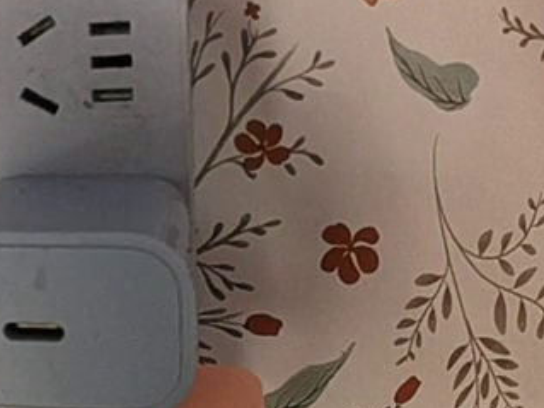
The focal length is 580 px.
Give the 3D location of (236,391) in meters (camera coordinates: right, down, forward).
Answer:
(-0.005, 0.030, 0.089)

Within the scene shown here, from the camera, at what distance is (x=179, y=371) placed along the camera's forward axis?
75 millimetres

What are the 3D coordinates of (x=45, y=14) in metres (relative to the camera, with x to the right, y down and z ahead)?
(-0.042, -0.036, 0.100)

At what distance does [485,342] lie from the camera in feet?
0.534

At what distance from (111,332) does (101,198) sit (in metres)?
0.024

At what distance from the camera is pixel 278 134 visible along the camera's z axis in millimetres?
139

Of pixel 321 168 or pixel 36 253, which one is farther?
pixel 321 168

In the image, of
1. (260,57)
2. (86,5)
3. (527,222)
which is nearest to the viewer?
(86,5)

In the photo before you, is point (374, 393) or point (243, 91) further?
point (374, 393)

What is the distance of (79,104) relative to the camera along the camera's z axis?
10.4 centimetres

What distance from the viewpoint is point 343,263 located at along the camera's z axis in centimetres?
15.0

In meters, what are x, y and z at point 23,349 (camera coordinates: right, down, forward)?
(-0.033, 0.020, 0.071)

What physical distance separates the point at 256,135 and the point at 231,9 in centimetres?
3.1

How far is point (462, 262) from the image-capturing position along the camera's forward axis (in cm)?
15.5

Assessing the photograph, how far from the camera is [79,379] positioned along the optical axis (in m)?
0.073

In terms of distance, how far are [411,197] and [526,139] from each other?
0.123 feet

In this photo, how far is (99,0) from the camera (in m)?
0.101

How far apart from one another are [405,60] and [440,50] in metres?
0.010

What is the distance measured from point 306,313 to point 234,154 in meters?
0.046

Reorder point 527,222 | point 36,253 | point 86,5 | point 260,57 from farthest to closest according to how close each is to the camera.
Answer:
point 527,222, point 260,57, point 86,5, point 36,253

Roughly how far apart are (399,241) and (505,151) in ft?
0.126

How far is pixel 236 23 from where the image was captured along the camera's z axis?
132 mm

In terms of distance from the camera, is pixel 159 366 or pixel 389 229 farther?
pixel 389 229
